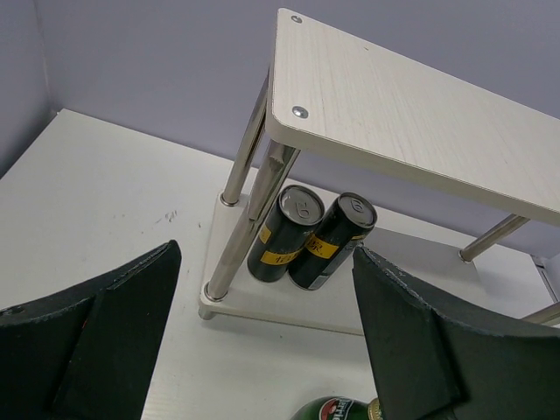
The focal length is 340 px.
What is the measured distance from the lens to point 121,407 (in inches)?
3.83

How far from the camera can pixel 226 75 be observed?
572 millimetres

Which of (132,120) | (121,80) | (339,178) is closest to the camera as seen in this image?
(121,80)

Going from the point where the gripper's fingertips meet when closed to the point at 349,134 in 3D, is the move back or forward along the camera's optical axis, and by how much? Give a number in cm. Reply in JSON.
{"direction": "forward", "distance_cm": 9.1}

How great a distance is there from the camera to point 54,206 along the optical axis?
0.50 meters

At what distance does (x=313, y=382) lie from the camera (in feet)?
1.56

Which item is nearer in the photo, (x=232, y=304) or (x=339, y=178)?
(x=232, y=304)

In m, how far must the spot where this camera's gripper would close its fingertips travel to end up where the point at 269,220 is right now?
0.25

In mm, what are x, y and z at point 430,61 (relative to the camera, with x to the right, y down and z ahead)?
(239, -237, 533)

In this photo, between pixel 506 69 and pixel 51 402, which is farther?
pixel 506 69

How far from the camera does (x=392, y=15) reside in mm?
484

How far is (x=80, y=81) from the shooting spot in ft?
1.92

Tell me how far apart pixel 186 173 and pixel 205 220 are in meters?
0.11

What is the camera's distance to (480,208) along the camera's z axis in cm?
76.6

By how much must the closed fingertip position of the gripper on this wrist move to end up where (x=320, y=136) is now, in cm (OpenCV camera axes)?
(3.4, -6.8, 7.8)

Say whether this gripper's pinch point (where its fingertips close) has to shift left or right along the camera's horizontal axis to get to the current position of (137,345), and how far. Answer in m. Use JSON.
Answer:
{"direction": "left", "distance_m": 0.039}

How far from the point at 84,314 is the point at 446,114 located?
339 millimetres

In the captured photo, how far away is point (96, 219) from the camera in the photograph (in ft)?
1.68

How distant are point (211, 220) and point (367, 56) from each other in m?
0.36

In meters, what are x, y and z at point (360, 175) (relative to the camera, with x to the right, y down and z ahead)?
(0.172, -0.077, 0.714)

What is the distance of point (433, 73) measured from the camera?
37.8 centimetres

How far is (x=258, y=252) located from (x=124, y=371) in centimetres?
33.3

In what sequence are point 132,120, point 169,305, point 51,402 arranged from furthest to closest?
point 132,120
point 169,305
point 51,402

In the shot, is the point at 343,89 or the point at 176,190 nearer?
the point at 343,89

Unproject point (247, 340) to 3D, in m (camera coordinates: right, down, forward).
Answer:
(-0.044, 0.180, 0.479)

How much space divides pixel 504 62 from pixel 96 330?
648mm

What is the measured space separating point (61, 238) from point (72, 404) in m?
0.48
